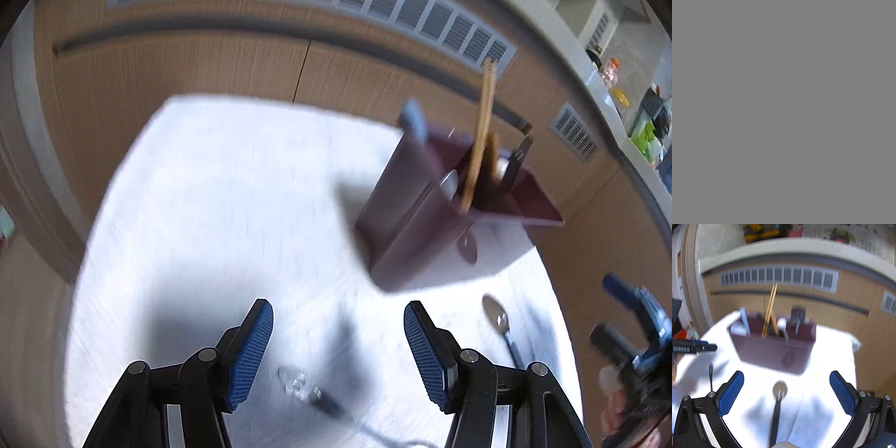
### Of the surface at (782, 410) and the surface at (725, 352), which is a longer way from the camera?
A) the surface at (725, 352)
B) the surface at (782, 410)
A

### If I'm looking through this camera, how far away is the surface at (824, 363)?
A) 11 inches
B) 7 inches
A

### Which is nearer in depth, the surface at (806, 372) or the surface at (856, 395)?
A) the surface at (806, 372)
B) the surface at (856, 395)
B

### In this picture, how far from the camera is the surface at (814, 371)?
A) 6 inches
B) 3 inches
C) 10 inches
C

